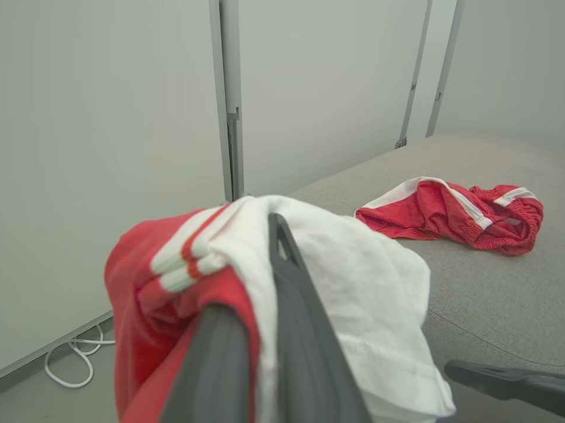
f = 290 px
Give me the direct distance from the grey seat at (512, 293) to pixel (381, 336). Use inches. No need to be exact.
15 inches.
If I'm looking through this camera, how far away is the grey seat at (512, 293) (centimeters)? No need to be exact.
39 centimeters.
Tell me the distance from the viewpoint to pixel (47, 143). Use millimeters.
485 millimeters.
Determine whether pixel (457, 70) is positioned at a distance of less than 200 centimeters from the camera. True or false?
True.
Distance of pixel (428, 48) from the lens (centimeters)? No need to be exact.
128 centimeters.
